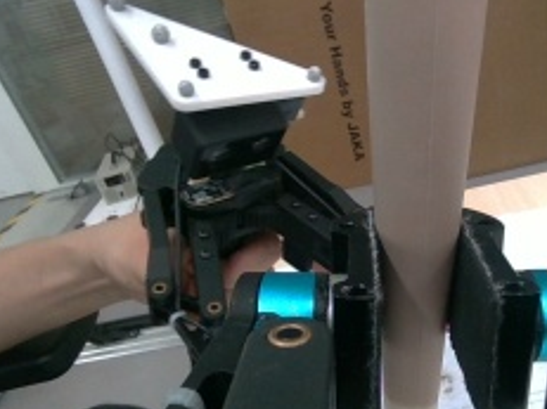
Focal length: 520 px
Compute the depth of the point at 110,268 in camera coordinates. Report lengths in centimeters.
33.1 centimeters
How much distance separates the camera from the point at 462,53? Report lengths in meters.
0.070 meters
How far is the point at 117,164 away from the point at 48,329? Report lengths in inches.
80.2 inches
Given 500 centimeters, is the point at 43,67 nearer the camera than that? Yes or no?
Yes
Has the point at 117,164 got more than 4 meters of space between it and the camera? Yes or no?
No
